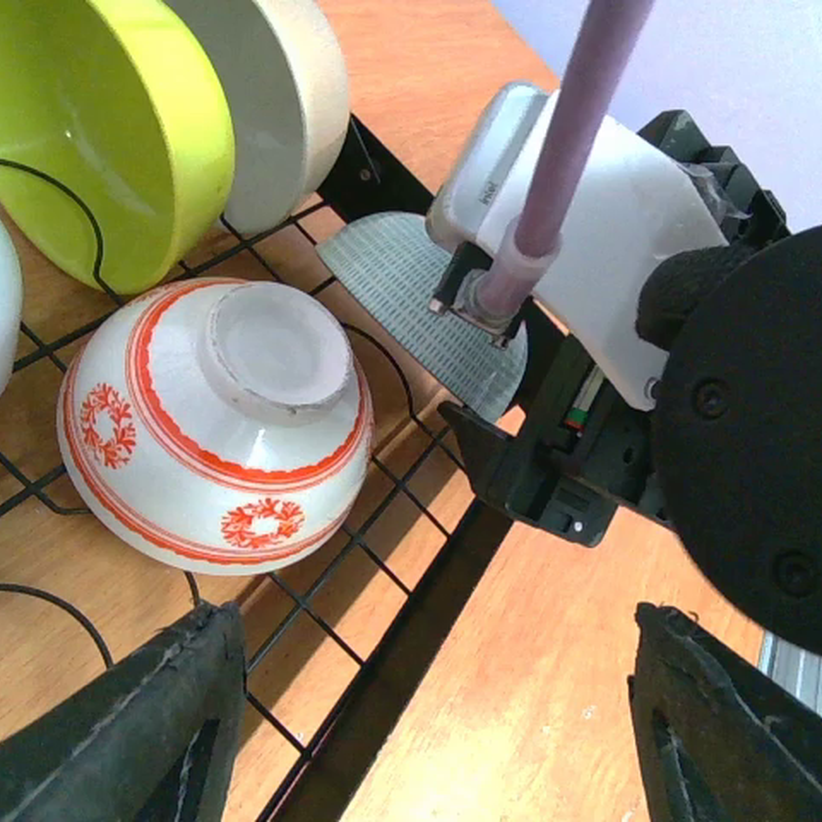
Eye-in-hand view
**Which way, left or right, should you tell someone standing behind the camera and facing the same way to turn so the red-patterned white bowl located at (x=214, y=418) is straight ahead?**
left

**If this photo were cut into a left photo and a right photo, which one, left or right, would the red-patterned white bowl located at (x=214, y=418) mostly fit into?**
left

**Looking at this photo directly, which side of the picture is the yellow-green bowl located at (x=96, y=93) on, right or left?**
left

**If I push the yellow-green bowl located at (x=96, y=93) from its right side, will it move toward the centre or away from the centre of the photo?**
away from the centre

